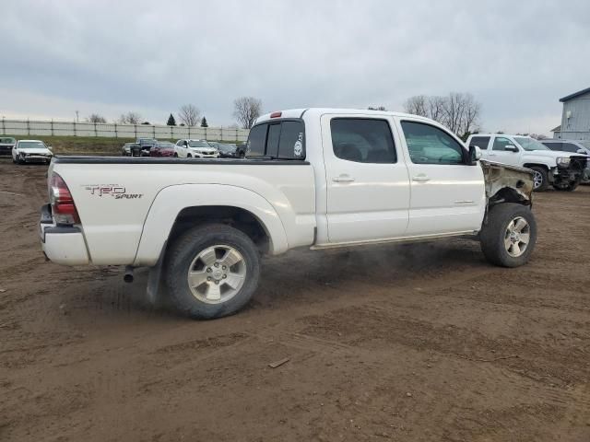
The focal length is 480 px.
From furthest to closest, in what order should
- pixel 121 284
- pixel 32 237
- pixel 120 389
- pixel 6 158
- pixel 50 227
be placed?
pixel 6 158 → pixel 32 237 → pixel 121 284 → pixel 50 227 → pixel 120 389

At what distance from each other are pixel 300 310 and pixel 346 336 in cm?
74

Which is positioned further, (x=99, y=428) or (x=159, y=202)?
(x=159, y=202)

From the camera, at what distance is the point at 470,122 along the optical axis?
57.6 m

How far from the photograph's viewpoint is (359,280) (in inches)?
220

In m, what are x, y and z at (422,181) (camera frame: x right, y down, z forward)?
(1.41, -0.43, 5.32)

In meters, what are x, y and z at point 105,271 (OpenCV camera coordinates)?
(-2.31, 0.61, 5.86)

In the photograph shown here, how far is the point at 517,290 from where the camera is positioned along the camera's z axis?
5242 millimetres

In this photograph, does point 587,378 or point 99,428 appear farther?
point 587,378

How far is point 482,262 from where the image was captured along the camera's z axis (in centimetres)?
650

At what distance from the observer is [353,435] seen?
263 cm

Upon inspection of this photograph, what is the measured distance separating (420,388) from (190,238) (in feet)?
7.28

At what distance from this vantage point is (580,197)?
51.9 ft

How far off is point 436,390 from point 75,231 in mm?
2892

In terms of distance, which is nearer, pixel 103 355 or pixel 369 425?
pixel 369 425

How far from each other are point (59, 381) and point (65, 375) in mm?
91

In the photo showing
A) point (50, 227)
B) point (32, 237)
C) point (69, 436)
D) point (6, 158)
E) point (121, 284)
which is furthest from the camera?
point (6, 158)

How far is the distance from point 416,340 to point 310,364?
38.3 inches

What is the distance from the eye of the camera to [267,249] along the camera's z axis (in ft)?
15.3

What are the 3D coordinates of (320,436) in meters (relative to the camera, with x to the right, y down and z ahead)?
(0.14, 1.18, 2.63)

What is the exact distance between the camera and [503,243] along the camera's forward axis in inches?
239

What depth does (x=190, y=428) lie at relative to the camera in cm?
270

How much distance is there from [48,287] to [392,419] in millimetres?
4104
